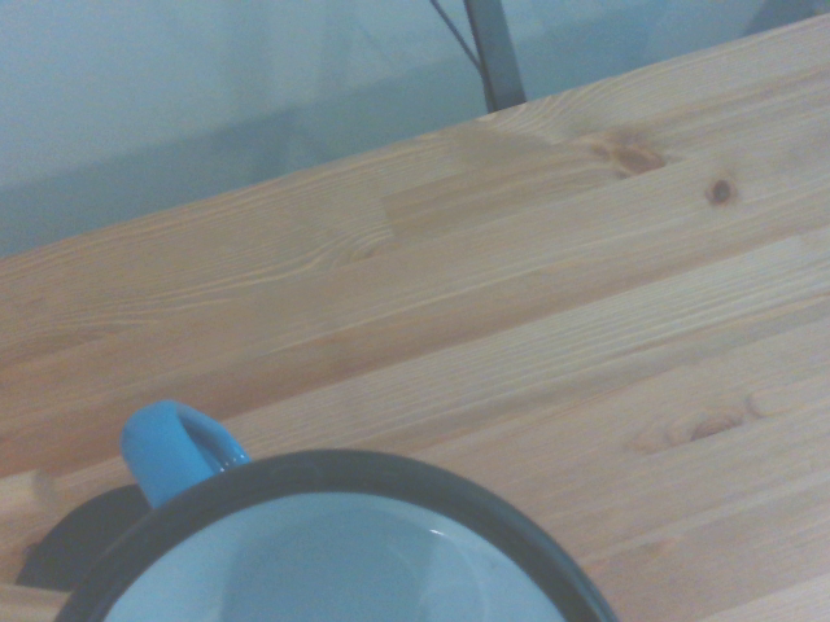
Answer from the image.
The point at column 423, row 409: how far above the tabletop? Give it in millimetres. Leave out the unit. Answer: 0
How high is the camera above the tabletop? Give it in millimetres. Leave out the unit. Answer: 474
